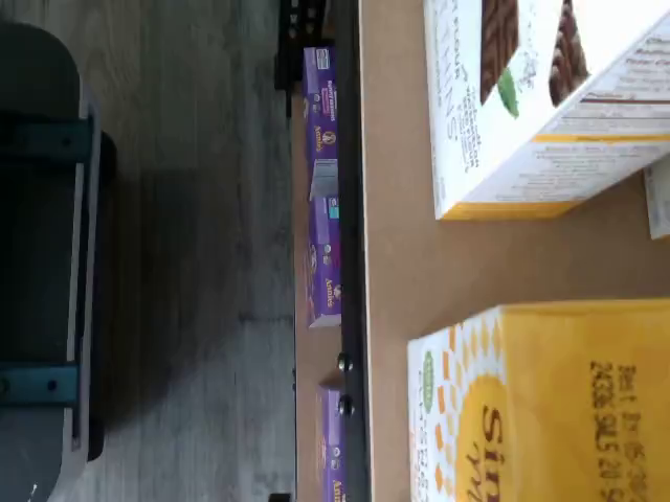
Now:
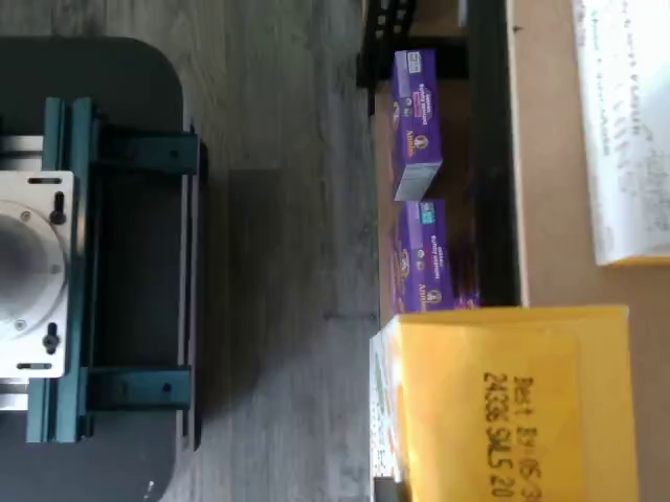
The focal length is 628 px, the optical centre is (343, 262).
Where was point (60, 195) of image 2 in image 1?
out of view
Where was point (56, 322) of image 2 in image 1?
out of view
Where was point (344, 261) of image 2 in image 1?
[261, 263]
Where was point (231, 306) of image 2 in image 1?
[142, 309]
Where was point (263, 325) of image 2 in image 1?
[175, 328]
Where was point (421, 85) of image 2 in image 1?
[329, 81]
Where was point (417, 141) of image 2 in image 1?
[325, 137]
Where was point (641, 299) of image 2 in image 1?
[479, 252]
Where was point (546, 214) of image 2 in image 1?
[389, 169]
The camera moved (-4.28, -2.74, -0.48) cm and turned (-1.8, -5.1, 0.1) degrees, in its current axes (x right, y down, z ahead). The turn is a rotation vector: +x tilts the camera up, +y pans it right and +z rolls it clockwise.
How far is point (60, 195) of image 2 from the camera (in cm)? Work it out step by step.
Same point in image 1: out of view, so can't triangulate
Depth by eye ≈ 58.9 cm
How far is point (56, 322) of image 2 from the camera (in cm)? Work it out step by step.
Same point in image 1: out of view, so can't triangulate
Depth by eye ≈ 57.1 cm
